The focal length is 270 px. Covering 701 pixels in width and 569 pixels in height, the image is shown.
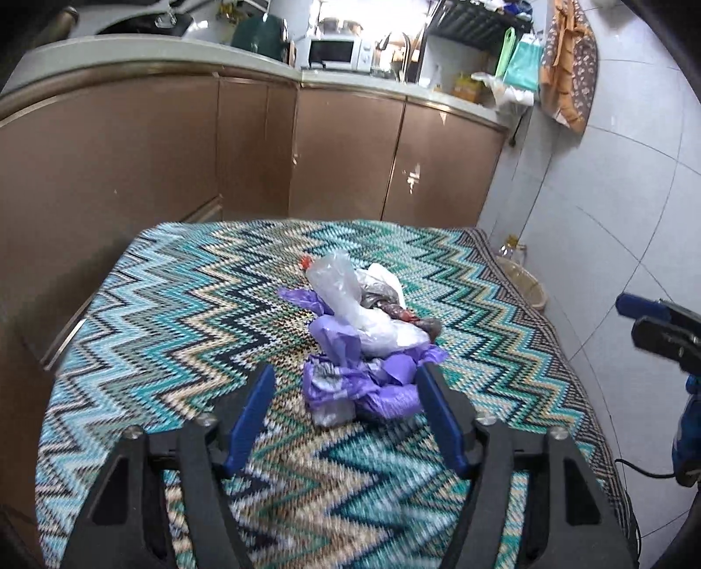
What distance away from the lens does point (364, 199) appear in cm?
116.3

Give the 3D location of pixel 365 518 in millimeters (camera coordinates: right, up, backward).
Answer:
(12, -145, -130)

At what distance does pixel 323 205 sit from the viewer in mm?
1210

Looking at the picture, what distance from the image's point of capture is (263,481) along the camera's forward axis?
0.462 feet

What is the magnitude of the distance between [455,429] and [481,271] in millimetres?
367

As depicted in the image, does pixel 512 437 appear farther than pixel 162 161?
No

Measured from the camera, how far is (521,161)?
30.43 inches

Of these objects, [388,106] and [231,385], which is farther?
[388,106]

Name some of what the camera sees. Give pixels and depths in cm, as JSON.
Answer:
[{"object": "zigzag cloth", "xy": [175, 306], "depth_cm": 24.2}]

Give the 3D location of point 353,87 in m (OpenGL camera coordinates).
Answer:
(0.026, 0.837, -0.848)

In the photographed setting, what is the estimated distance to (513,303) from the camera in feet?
1.091

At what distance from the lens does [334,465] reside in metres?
0.158

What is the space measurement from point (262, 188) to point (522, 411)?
3.106 ft

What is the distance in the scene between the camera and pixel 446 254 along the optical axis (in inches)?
15.87

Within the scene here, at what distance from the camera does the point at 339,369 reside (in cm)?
17.5

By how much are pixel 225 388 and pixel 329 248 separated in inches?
9.21

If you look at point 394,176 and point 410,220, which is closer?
point 394,176

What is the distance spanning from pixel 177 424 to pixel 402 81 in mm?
1637
